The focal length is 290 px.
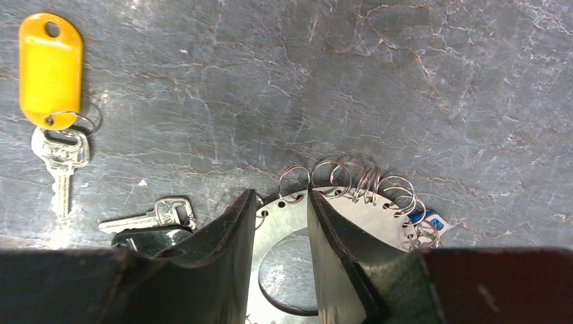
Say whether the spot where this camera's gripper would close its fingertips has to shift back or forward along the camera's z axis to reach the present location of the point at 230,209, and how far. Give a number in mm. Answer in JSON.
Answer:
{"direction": "back", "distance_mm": 32}

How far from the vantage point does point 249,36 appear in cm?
13.4

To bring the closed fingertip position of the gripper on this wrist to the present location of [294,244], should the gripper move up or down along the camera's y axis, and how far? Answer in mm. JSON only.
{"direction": "down", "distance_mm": 36}

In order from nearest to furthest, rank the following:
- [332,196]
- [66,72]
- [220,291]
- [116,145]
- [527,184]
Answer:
[220,291] → [66,72] → [116,145] → [332,196] → [527,184]

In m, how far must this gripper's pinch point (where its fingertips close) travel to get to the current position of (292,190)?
0.025

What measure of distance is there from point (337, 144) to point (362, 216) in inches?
1.91

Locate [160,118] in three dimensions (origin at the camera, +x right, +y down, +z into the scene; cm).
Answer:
(-6.2, -2.2, 14.4)

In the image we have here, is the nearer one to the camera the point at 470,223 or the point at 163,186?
the point at 163,186

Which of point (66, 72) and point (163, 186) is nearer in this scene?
point (66, 72)

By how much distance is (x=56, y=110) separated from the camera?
0.128 meters

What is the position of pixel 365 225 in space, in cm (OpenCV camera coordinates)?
(4.9, 3.9, 17.9)

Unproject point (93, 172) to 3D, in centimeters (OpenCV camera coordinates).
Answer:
(-10.0, 0.5, 15.0)

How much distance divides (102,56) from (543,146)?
259mm

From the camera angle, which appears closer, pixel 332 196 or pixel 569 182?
pixel 332 196

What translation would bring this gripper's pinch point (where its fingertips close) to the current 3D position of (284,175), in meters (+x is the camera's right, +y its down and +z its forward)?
(0.001, -0.010, 0.018)

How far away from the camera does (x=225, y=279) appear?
6.9 cm

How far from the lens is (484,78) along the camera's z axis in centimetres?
16.0

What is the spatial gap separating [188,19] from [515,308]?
0.142m

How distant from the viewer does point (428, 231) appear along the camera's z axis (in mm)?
198

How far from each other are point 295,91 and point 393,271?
12.0cm

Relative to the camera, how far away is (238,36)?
0.133m

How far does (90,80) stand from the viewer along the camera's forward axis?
0.132m

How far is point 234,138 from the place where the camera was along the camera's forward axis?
154mm

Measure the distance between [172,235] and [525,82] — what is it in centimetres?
22.2

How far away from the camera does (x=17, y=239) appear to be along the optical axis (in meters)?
0.160

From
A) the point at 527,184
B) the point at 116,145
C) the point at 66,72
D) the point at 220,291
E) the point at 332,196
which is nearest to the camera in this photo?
the point at 220,291

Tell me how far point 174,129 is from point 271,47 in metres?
0.063
